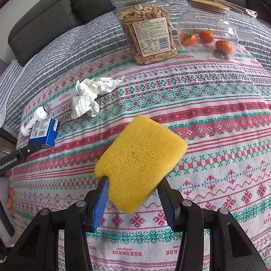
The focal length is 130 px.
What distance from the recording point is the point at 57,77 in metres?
0.321

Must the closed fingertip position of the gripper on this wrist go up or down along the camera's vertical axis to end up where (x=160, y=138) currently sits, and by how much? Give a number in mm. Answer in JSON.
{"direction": "up", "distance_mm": 45}

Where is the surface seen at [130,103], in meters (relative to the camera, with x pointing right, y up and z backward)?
(-0.007, 0.050, -0.198)

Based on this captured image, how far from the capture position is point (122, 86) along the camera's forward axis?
0.218m

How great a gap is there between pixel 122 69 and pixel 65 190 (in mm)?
257

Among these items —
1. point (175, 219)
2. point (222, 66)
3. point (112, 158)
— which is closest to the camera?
point (175, 219)

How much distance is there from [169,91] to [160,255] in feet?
0.755

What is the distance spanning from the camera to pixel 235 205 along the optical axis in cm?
10.2

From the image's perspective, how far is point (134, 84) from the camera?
0.701 ft

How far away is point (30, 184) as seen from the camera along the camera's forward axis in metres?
0.212

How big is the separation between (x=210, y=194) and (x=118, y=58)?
1.024 ft

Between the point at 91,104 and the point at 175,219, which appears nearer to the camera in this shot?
the point at 175,219

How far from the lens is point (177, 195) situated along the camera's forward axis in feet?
0.267

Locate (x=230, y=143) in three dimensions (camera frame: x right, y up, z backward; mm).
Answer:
(123, -7, -134)

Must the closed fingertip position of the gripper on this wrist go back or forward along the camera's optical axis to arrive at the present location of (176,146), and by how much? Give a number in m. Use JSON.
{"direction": "back", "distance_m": 0.021}

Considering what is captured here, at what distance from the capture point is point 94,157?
18.7cm

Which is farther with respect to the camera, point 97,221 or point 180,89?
point 180,89

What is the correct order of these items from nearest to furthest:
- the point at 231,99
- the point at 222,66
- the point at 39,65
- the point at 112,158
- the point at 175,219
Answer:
1. the point at 175,219
2. the point at 112,158
3. the point at 231,99
4. the point at 222,66
5. the point at 39,65

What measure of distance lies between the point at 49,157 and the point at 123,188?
20.7cm

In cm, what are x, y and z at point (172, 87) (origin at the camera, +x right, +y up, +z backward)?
(5.9, 7.8, -19.1)

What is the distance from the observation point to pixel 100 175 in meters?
0.110

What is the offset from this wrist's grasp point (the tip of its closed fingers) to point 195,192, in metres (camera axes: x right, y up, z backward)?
(0.070, -0.017, 0.000)

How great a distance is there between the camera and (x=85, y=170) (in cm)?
18.3

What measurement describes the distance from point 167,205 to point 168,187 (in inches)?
0.59

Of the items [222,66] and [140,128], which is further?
[222,66]

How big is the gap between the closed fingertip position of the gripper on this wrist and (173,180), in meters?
0.047

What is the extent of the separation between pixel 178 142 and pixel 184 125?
0.066m
